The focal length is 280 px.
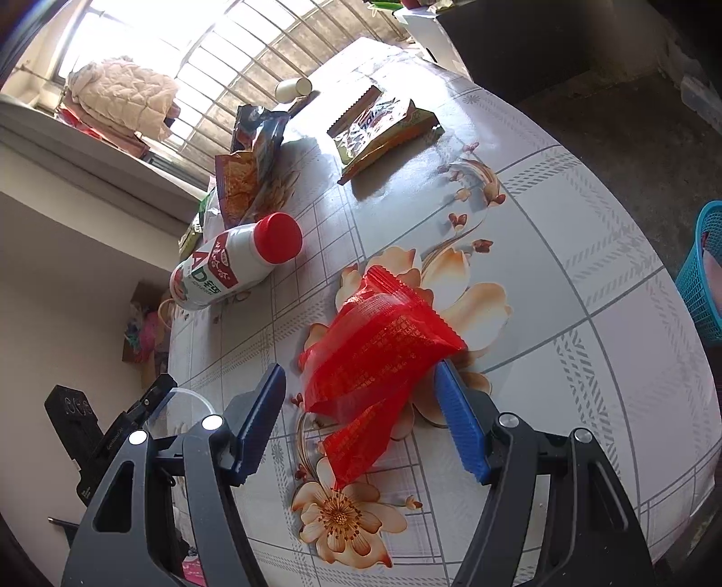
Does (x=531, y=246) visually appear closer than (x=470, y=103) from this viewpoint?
Yes

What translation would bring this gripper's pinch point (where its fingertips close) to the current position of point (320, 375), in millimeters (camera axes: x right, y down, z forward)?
(-20, 3, 8)

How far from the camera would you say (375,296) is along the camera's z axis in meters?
0.134

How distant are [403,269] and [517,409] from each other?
0.100 metres

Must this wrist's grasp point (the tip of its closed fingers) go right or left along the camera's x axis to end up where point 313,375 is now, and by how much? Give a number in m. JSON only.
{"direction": "left", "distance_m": 0.024}

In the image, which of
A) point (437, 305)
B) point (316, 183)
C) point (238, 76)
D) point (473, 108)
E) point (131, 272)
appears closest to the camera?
point (437, 305)

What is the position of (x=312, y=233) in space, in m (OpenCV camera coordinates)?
(-0.039, -0.055, 0.232)

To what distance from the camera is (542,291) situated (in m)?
0.108

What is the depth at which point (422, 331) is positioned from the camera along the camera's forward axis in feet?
0.399

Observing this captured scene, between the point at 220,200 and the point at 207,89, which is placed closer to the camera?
the point at 220,200

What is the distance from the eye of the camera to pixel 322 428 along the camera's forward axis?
162 millimetres

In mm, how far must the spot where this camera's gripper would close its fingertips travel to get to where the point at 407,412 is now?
32

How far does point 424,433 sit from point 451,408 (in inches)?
1.60

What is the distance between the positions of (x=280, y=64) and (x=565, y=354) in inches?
86.80

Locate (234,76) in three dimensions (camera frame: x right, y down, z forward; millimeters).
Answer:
(-886, -1584, 1363)

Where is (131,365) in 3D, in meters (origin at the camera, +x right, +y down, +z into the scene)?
(-1.280, 0.378, 1.143)

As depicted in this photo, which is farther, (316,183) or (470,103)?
(316,183)

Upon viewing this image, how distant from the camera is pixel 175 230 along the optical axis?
112.8 centimetres

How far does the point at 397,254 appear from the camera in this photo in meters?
0.168

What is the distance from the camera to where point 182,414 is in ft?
1.009

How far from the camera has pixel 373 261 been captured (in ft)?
0.588

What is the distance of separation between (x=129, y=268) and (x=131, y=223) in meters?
0.210

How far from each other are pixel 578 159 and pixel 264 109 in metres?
0.376

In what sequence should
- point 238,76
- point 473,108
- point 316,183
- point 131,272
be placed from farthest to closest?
point 238,76
point 131,272
point 316,183
point 473,108

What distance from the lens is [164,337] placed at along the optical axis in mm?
982

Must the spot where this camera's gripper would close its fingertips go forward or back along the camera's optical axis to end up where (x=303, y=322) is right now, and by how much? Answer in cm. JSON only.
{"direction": "forward", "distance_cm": 7.4}

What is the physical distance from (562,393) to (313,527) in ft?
0.558
